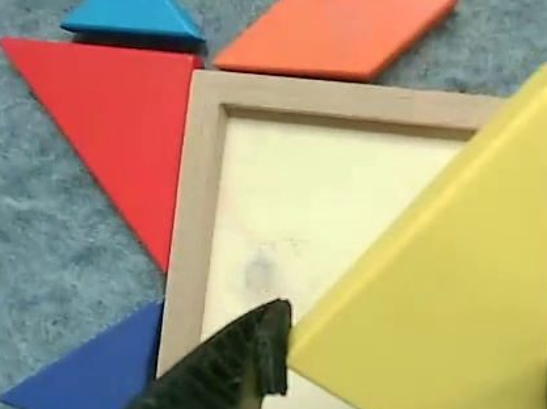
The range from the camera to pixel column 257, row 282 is 7.3 inches.
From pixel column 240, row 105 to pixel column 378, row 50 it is 1.8 inches.
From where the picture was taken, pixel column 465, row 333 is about 4.0 inches away.
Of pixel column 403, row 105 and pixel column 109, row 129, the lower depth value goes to pixel column 403, row 105.
